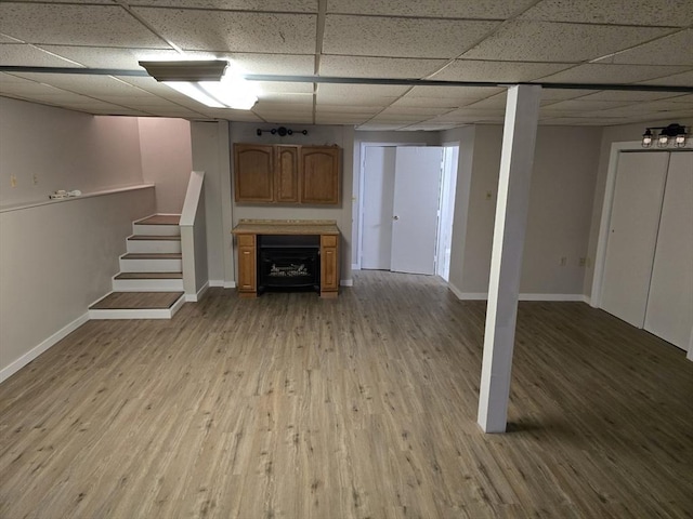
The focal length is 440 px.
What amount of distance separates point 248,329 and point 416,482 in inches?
109

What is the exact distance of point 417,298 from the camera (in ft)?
20.0

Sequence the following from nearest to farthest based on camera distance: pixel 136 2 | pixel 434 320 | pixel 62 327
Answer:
pixel 136 2 < pixel 62 327 < pixel 434 320

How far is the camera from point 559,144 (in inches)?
221

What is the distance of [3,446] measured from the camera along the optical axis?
9.07 feet

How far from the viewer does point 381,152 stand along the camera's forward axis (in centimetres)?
728

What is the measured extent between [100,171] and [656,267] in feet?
21.8

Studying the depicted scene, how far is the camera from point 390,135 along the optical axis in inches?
287

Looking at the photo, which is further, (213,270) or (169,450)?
(213,270)

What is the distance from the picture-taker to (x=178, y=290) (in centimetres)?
570

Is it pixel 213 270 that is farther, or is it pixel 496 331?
pixel 213 270

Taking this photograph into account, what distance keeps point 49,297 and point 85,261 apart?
0.76 metres

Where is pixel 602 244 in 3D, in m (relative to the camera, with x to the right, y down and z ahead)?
(3.28, -0.19, 5.62)

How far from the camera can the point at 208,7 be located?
1.44 m

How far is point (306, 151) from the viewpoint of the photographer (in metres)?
5.89

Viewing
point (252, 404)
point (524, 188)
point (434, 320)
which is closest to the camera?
point (524, 188)

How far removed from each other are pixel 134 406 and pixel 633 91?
403 cm

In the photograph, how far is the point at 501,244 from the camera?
2.77 meters

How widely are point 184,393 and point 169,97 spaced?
2388 millimetres

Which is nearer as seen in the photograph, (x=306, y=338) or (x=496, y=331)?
(x=496, y=331)

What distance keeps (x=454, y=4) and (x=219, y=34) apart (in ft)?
3.04

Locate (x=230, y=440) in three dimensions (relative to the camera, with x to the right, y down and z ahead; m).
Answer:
(-0.77, 1.20, 2.90)

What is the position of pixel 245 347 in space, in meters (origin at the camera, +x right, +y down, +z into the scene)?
(-1.01, 0.88, 4.37)
